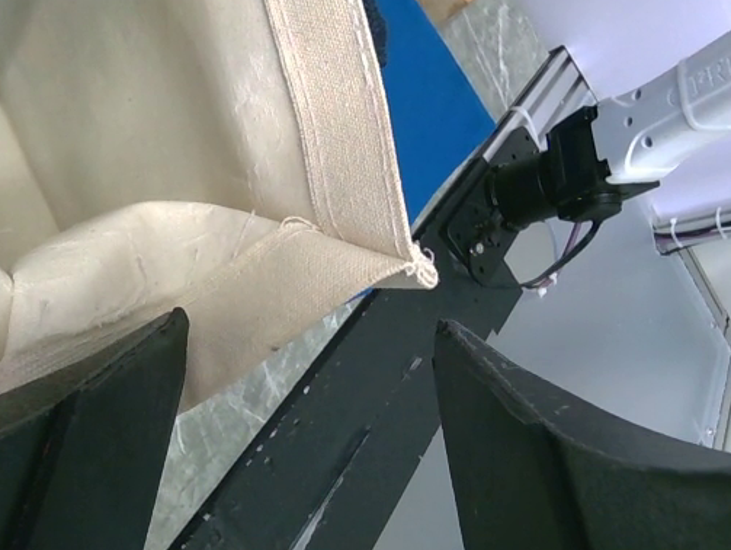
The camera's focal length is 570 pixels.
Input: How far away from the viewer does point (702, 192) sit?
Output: 77.3 centimeters
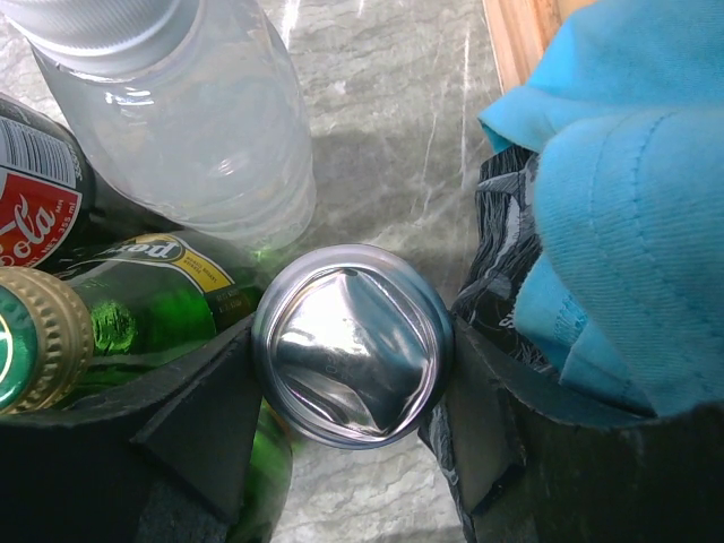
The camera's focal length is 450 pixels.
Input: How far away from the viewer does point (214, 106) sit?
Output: 9.8 centimeters
